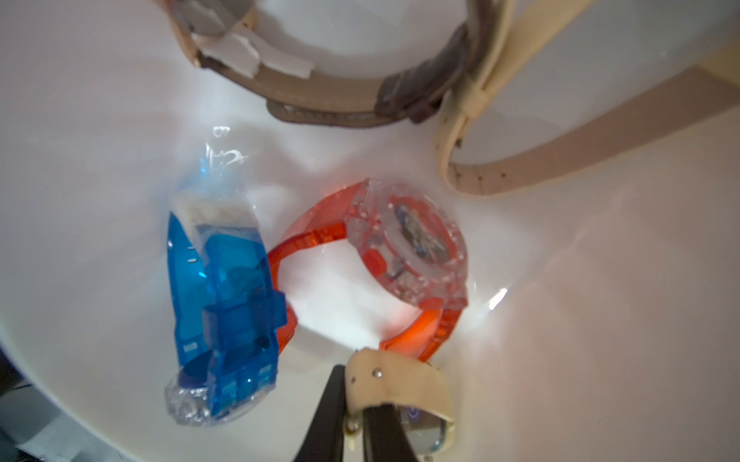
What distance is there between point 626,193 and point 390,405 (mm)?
It's about 89 millimetres.
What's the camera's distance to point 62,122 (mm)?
I'd say 75 millimetres.
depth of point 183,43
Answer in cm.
Roughly 6.9 centimetres from the viewpoint.
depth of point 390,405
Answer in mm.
Looks like 66 millimetres.
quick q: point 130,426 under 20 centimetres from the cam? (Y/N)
Y
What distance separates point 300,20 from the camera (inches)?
The depth is 2.9 inches.
